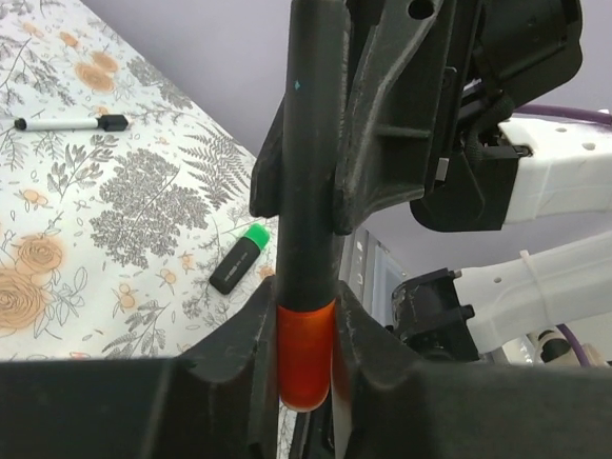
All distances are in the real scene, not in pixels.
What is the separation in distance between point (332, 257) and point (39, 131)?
1.145ft

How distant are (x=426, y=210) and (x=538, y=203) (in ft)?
0.25

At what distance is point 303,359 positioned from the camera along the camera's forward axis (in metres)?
0.11

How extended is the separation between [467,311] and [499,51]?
215mm

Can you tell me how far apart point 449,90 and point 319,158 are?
0.283 ft

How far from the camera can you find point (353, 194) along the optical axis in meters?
0.10

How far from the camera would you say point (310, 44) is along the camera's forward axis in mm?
95

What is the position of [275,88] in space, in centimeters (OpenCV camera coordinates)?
(-4.2, -19.5, 57.8)

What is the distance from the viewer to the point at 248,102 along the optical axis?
0.59 m

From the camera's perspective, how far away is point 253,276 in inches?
16.93

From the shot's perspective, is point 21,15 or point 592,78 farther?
point 592,78

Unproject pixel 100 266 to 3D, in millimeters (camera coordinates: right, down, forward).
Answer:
(-157, 29, 314)

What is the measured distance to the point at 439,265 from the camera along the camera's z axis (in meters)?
0.71

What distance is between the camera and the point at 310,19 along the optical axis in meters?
0.09

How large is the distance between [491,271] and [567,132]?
0.479 ft

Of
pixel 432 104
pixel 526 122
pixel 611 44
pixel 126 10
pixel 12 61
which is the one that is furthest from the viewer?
pixel 126 10

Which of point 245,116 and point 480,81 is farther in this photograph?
point 245,116

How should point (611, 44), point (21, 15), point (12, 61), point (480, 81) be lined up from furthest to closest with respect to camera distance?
1. point (611, 44)
2. point (21, 15)
3. point (12, 61)
4. point (480, 81)

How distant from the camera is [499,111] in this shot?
0.24 meters

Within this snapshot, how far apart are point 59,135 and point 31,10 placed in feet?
0.59

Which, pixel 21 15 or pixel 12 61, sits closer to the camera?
pixel 12 61

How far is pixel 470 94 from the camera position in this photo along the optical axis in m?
0.25

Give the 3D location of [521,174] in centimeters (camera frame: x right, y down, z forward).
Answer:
(13.3, -3.4, 25.3)
